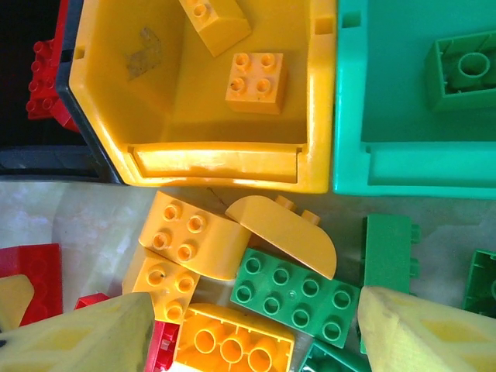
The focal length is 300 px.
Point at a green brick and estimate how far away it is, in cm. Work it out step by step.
Position in the image: (298, 294)
Edges: (237, 276), (352, 319)
Size in the image = sqrt((352 - 237)^2 + (319 - 276)^2) = 123 px
Real size: about 6.3 cm
Distance = focal length * real size / size in the image = 300 * 6.3 / 123 = 15.4 cm
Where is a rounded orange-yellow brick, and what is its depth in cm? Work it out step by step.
Position in the image: (283, 232)
Edges: (242, 198), (336, 256)
Size in the image = sqrt((336 - 242)^2 + (256 - 198)^2) = 110 px
Real size: about 5.6 cm
Distance = focal length * real size / size in the image = 300 * 5.6 / 110 = 15.3 cm
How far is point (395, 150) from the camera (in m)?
0.13
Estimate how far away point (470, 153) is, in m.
0.12
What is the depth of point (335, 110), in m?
0.12
